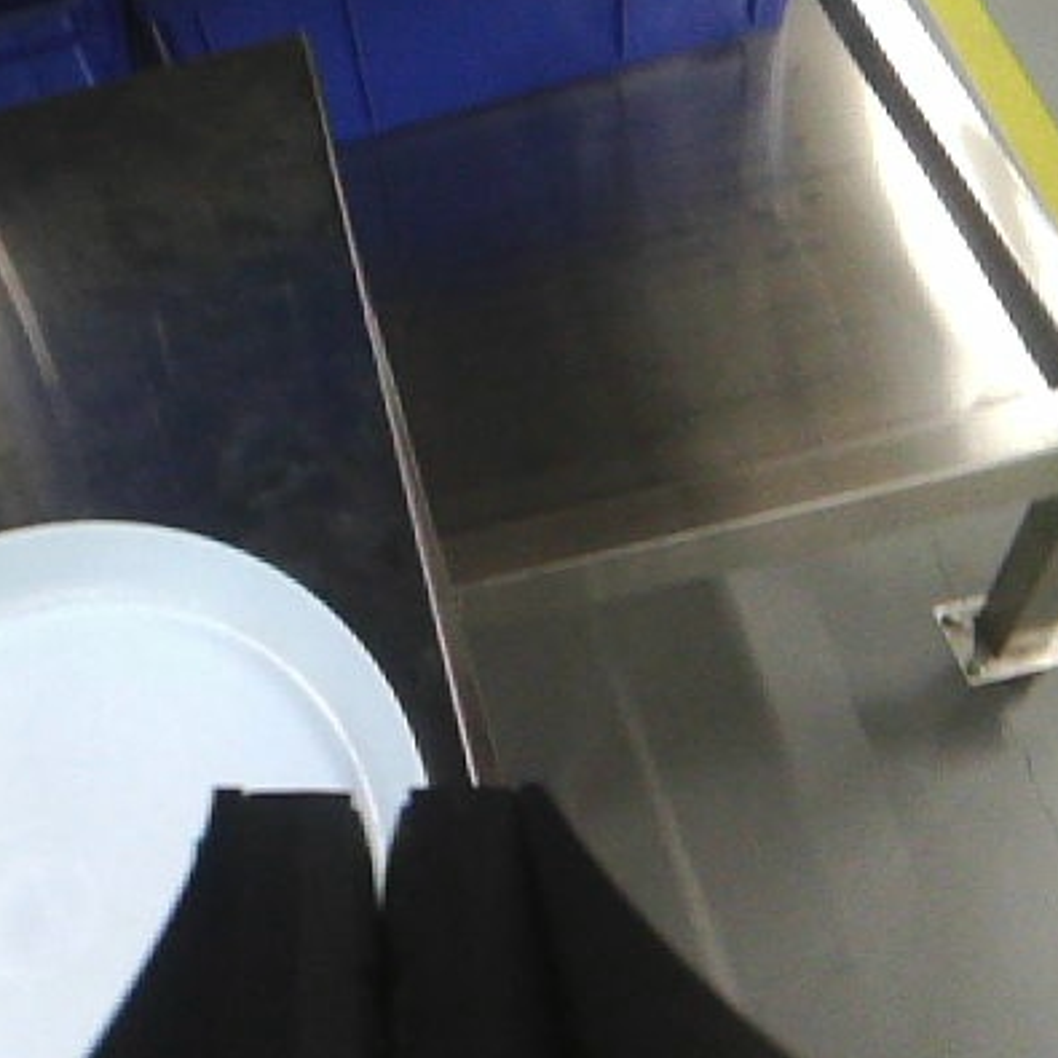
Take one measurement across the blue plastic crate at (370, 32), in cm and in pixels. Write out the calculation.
Physical span ≈ 44.8 cm
Edge pixels: (159, 32), (745, 32)
Span in the image = 745 − 159 = 586 px
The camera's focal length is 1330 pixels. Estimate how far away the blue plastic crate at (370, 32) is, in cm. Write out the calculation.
Depth = focal length × physical span ÷ span in the image = 1330 × 44.8 ÷ 586 = 101.7 cm
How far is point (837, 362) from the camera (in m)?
0.853
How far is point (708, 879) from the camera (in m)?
1.074
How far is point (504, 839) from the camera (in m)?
0.108
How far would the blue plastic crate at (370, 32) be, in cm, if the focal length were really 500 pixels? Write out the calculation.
Depth = focal length × physical span ÷ span in the image = 500 × 44.8 ÷ 586 = 38.2 cm
